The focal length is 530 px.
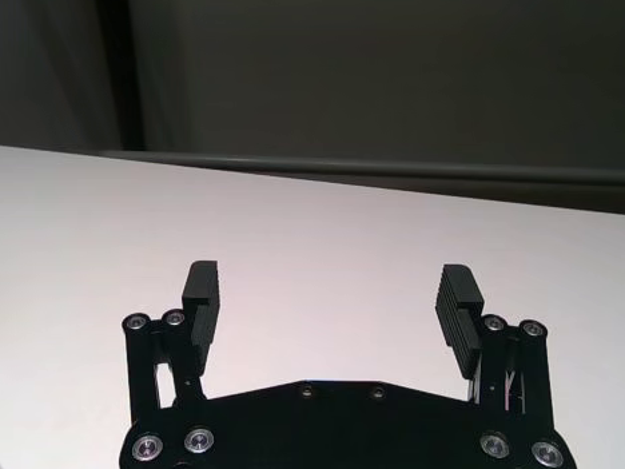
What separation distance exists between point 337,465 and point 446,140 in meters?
0.904

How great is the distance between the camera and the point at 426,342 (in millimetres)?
311

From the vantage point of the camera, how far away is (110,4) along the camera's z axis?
0.889m

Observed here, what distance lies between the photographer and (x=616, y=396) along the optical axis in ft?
0.919

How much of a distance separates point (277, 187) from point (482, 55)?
1.841 feet

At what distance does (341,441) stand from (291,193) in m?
0.360

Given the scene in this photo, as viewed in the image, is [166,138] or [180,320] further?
[166,138]

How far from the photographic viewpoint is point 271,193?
458mm

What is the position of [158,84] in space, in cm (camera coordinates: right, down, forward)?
(-28.2, -27.3, 94.0)

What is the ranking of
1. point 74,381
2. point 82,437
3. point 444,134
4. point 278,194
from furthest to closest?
1. point 444,134
2. point 278,194
3. point 74,381
4. point 82,437

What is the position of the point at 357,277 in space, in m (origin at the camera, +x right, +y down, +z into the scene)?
(0.030, 0.029, 0.361)

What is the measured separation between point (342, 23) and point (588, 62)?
0.403m

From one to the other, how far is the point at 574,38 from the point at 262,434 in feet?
2.992

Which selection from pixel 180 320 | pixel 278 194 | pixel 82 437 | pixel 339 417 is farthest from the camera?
pixel 278 194

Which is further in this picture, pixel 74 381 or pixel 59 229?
pixel 59 229

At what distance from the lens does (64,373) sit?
0.937ft

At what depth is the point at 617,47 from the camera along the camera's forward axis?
0.835m

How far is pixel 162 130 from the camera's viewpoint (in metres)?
0.990

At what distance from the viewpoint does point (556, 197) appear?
938 millimetres

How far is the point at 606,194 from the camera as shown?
0.936 m

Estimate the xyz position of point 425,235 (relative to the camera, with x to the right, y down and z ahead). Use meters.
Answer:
(0.086, 0.001, 0.405)

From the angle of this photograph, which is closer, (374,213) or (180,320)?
(180,320)

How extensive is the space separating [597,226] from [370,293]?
7.99 inches
